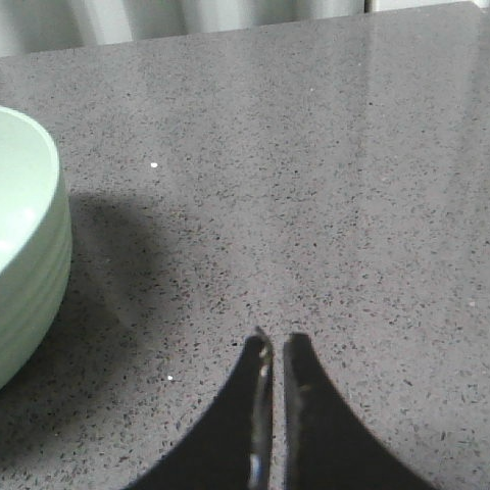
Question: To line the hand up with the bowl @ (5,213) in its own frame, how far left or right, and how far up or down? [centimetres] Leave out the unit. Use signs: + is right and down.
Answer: [-15.9, 2.5]

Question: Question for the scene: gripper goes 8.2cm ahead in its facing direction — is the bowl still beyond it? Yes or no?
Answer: Yes

